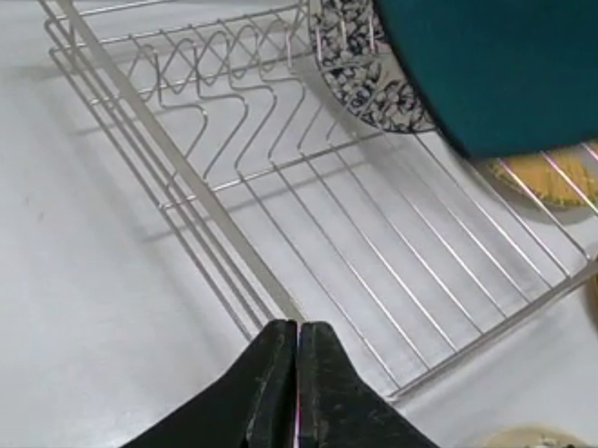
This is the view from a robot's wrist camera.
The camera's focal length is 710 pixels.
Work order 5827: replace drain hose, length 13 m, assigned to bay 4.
depth from camera for pixel (189, 345)
Answer in mm. Digits only.
Answer: 458
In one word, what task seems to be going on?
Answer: Dishracking
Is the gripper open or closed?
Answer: The gripper looks closed, with its two black fingers together.
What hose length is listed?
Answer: The listed hose length is 13 m.
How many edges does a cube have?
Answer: Twelve edges
If I'm looking through this camera, how far away is the yellow plate at (546, 178), in mm? Digits only.
Answer: 671
For pixel (22, 136) and pixel (343, 60), whose distance to the camera is larger?
Answer: pixel (343, 60)
From this vantage point, how far off is the rack at (337, 191), in mm? Digits only.
Answer: 587
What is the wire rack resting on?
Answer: The wire rack is resting on a white surface.
